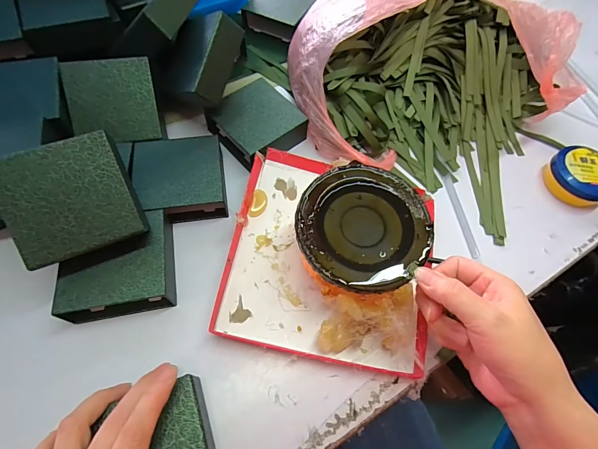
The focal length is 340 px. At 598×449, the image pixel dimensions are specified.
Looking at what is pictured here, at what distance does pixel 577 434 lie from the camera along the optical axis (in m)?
0.214

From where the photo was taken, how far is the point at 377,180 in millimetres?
304

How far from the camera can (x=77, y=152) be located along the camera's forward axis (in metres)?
0.273

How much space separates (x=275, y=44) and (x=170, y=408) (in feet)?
1.643

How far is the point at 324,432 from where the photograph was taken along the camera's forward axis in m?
0.284

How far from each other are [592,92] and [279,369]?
1.942ft

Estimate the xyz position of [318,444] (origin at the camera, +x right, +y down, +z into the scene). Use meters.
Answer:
(0.016, 0.183, 0.279)

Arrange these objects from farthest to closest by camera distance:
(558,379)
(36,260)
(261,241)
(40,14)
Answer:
(40,14) > (261,241) > (36,260) > (558,379)

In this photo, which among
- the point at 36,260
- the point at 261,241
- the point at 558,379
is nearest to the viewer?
the point at 558,379

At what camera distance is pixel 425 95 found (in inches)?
17.32

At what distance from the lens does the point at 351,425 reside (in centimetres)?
28.7

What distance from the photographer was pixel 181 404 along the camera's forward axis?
0.840 ft

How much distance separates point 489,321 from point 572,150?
1.016 feet

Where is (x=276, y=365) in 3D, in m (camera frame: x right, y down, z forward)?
(-0.021, 0.128, 0.305)

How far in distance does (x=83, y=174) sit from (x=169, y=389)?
18.3 cm

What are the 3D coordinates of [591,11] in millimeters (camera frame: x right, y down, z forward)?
(513, -374, 588)

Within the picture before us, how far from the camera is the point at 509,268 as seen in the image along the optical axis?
0.363 meters

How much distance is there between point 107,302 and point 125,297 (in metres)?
0.015

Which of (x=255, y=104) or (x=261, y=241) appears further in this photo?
(x=255, y=104)

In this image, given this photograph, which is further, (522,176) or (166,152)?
(522,176)

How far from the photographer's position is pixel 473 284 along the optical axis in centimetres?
26.5

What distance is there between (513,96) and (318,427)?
0.483 meters

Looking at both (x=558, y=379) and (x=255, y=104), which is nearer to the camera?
(x=558, y=379)
